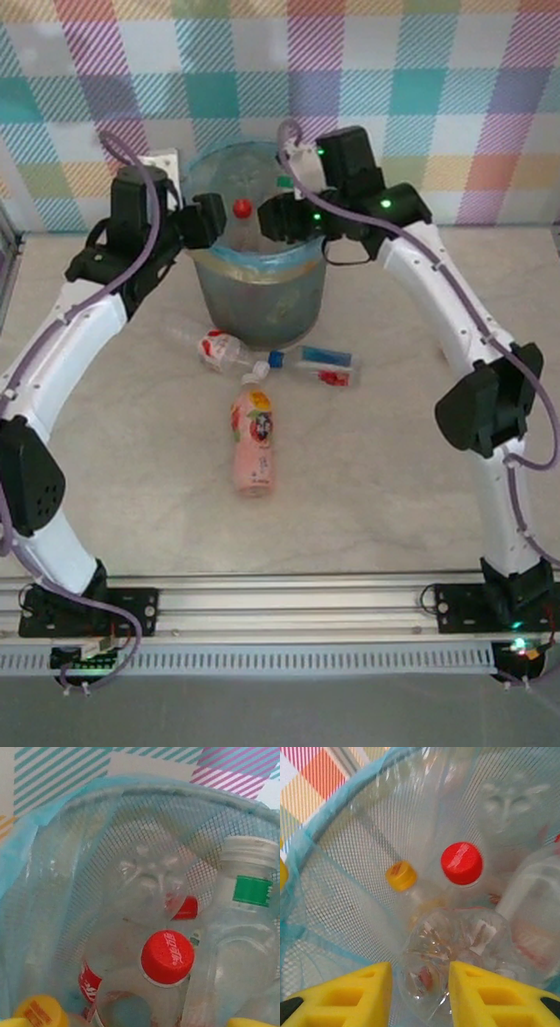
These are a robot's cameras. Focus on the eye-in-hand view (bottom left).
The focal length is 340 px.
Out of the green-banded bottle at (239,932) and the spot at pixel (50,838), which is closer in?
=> spot at pixel (50,838)
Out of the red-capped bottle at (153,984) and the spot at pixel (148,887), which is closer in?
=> red-capped bottle at (153,984)
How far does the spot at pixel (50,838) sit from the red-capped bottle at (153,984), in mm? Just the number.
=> 106
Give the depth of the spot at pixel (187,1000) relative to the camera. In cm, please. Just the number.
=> 23.4
